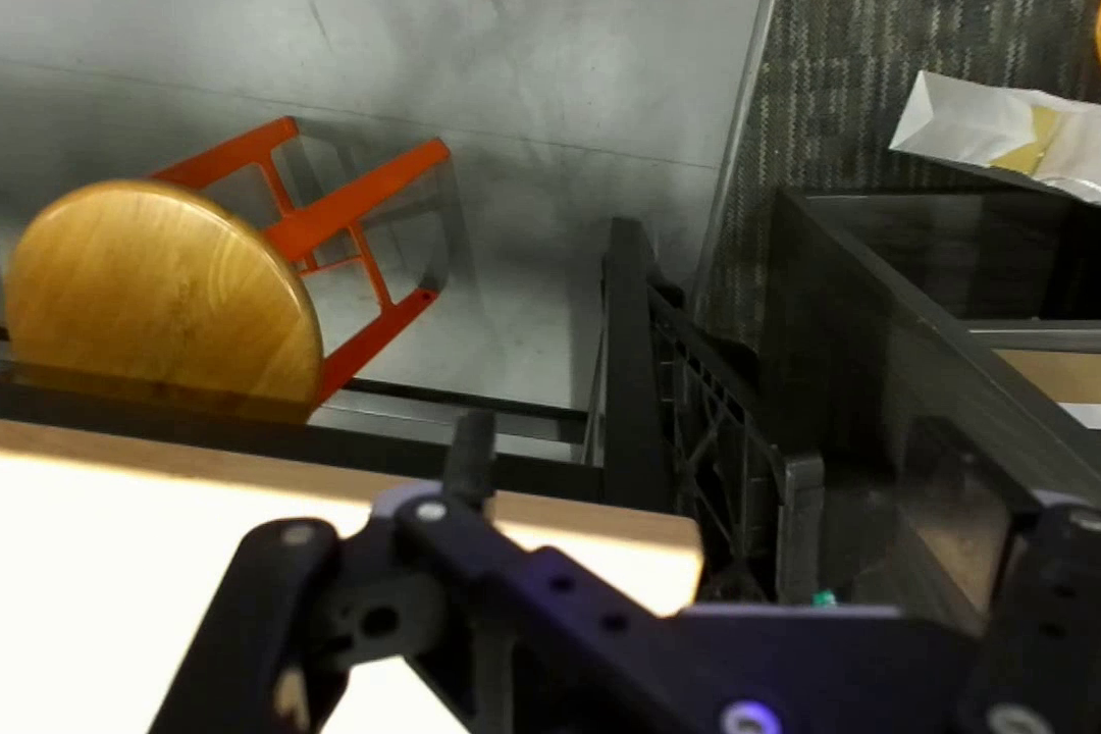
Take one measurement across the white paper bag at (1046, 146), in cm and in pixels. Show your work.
Physical size ≈ 12.4 cm
Opposite edges: (1037, 182), (1060, 98)
Size in the image = √((1060 - 1037)² + (182 - 98)²) = 87 px
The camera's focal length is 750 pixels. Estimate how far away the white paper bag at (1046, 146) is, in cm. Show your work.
Depth = focal length × physical size / size in the image = 750 × 12.4 / 87 = 106.9 cm
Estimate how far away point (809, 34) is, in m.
1.211
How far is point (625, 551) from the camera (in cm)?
46.1
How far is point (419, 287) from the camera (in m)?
1.438
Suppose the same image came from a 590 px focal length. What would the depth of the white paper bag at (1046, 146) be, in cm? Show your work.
Depth = focal length × physical size / size in the image = 590 × 12.4 / 87 = 84.1 cm
